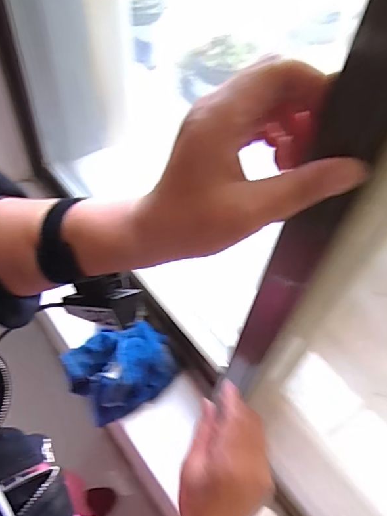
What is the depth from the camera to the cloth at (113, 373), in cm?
63.2
